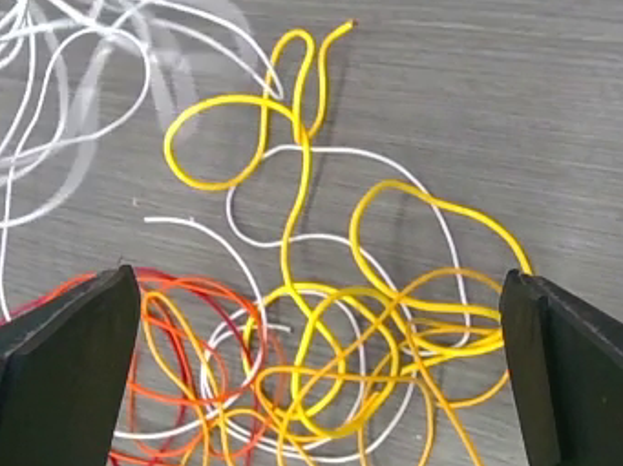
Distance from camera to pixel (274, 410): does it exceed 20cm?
Yes

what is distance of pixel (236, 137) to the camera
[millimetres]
341mm

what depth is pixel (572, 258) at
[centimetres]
28.0cm

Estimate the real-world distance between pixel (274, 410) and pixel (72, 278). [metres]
0.130m

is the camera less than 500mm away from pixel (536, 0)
Yes

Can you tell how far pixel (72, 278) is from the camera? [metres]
0.365m

